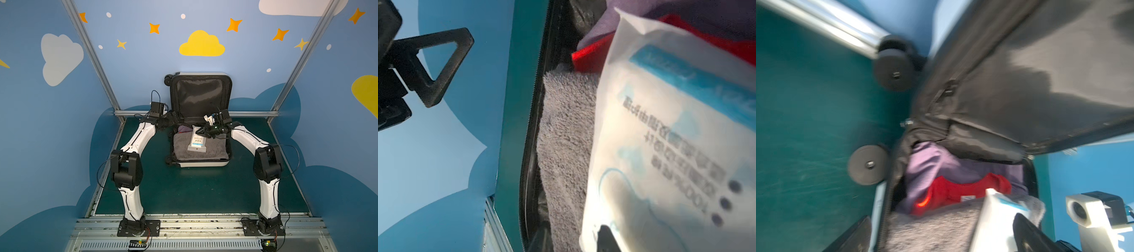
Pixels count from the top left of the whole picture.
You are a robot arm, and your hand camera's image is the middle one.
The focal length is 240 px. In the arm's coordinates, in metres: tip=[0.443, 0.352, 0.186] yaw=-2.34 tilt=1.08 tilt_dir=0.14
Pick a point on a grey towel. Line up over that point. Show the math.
Grey towel: pixel (564, 127)
Where the gripper would land: (623, 227)
Error right in the picture ≈ -0.079 m
Error up in the picture ≈ 0.046 m
Picture right, in the arm's axes = (cos(yaw), sin(yaw)) = (cos(-2.34), sin(-2.34)) = (-0.696, -0.718)
Picture up, in the arm's axes = (-sin(yaw), cos(yaw)) = (0.718, -0.696)
Move = error right × picture right + error up × picture up = -0.079 × (-0.696, -0.718) + 0.046 × (0.718, -0.696) = (0.088, 0.025) m
New position = tip + move = (0.443, 0.352) + (0.088, 0.025) = (0.531, 0.377) m
Length of the move = √(0.088² + 0.025²) = 0.091 m
Lined up already (within 0.02 m)? 0.091 ≥ 0.02, so no
